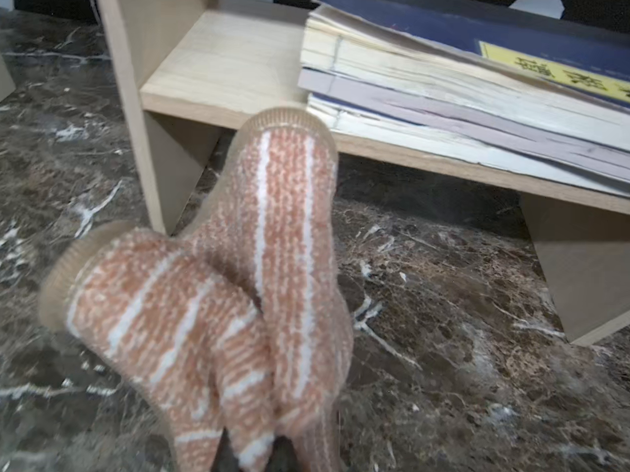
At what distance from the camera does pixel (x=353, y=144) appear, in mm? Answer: The camera is 190 mm from pixel (x=353, y=144).
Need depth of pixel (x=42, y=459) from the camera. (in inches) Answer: 6.0 in from the camera.
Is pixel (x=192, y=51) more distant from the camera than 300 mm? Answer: No
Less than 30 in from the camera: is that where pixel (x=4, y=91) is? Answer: Yes
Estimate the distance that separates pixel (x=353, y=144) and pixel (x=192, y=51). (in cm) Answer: Approximately 11.7 cm.
